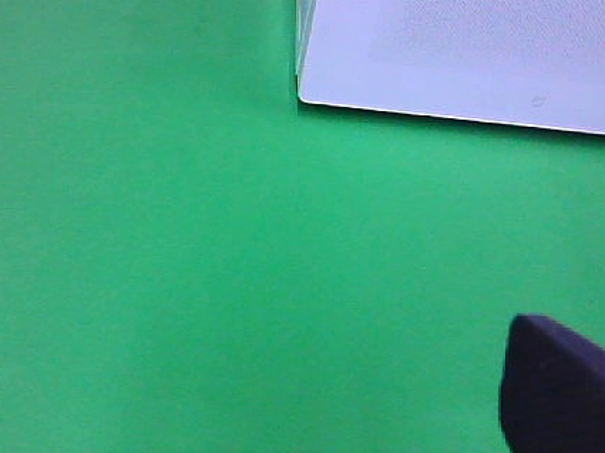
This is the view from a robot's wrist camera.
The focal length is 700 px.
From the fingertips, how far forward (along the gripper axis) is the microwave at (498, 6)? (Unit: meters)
0.375
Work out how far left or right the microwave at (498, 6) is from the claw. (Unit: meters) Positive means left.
-0.176
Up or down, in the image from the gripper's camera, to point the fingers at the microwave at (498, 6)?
up
